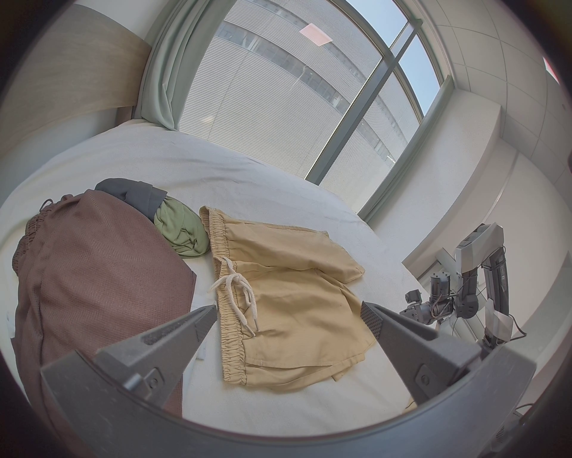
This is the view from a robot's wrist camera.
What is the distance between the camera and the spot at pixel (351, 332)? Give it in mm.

approx. 262 millimeters

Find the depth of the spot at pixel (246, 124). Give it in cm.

approx. 100.4 centimeters

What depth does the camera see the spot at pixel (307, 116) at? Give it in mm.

approx. 1119 millimeters

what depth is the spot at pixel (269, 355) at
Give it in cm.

approx. 17.8 centimeters

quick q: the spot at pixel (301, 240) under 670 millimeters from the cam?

yep

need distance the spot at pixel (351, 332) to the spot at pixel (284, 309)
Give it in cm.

approx. 15.3 centimeters

